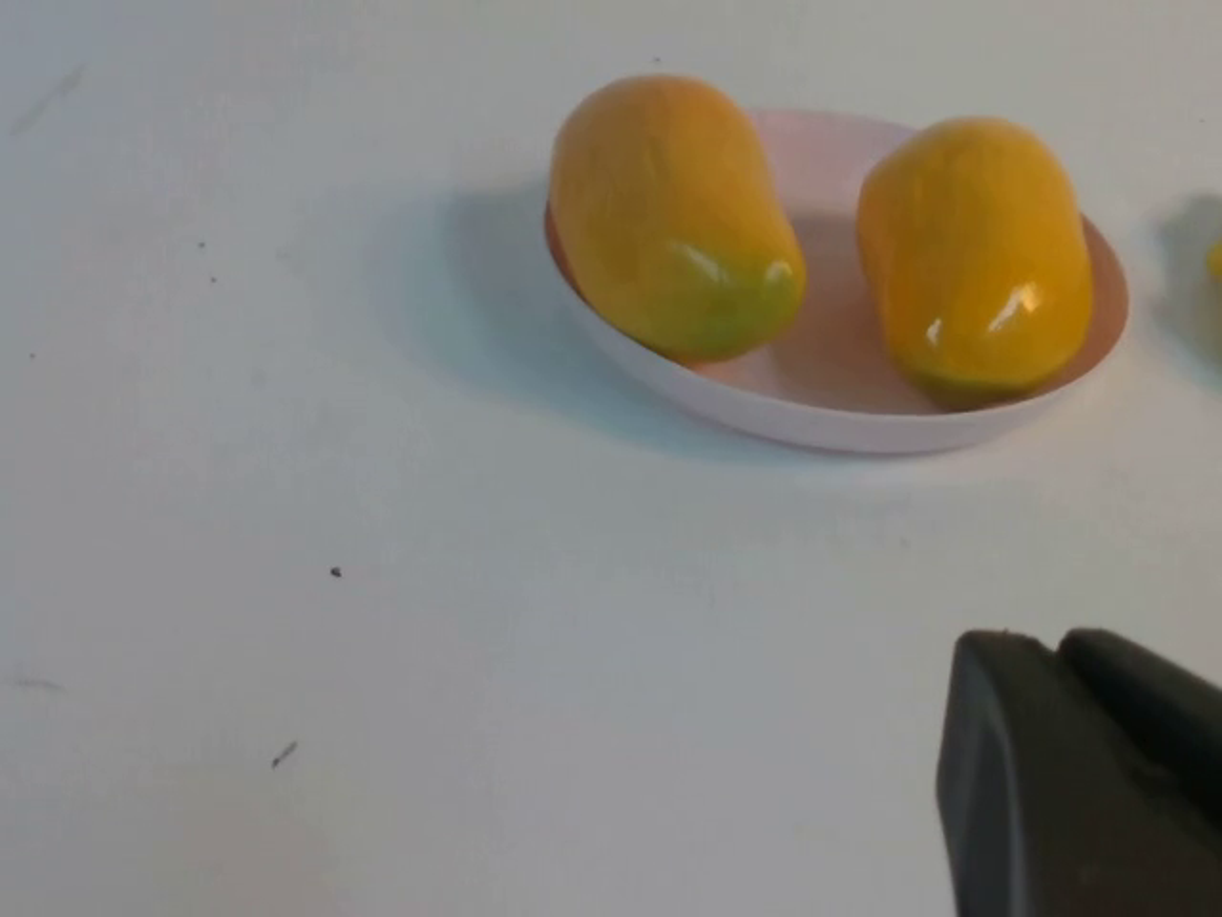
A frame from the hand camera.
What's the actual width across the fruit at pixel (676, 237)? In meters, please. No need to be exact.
approximately 0.06 m
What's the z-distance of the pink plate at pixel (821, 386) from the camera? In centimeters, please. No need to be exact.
approximately 35 cm
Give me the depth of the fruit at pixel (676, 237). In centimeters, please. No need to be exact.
approximately 31 cm
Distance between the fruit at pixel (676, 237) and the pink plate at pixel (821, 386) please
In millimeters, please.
approximately 70 mm
